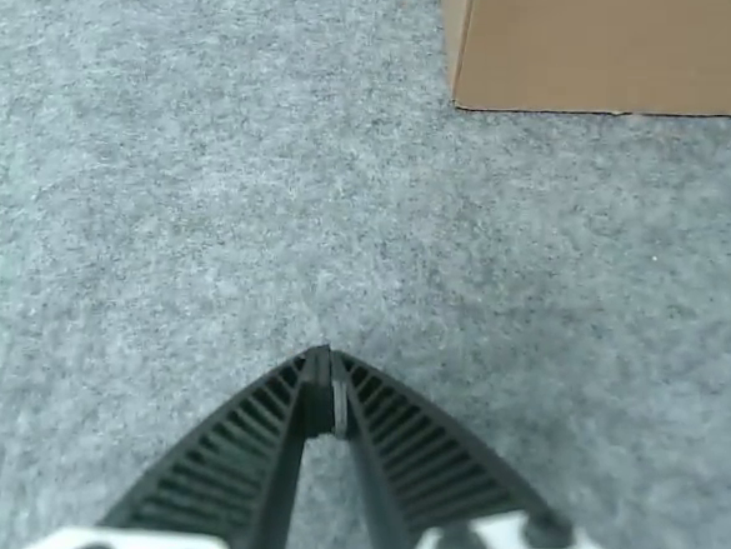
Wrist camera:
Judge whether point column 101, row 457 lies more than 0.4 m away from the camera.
no
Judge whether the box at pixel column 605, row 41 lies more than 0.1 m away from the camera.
yes
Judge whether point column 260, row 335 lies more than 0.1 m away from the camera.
yes
